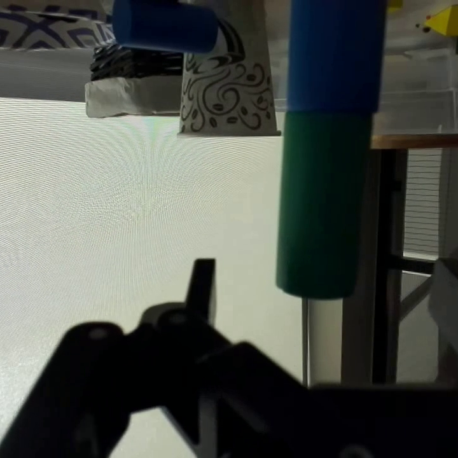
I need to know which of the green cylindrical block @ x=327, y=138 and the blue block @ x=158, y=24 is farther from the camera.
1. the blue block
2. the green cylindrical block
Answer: 1.
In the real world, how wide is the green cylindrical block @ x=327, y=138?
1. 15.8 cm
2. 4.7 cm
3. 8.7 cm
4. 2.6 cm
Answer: 4.
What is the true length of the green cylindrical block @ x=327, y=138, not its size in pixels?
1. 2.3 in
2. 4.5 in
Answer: 1.
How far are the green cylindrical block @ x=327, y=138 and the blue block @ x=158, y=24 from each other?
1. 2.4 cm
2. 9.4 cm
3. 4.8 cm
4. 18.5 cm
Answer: 4.
